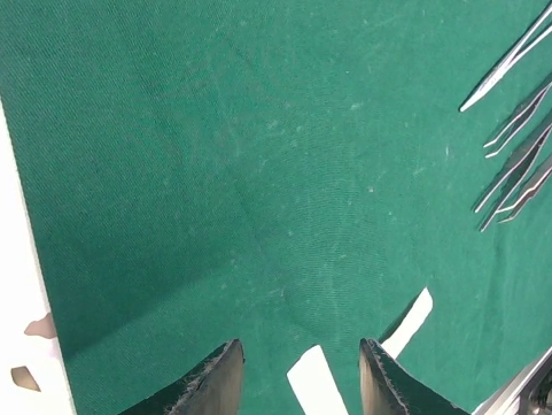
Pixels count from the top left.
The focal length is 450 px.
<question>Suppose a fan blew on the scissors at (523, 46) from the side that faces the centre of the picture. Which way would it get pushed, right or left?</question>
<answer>right</answer>
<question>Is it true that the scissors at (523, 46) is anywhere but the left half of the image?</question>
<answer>yes</answer>
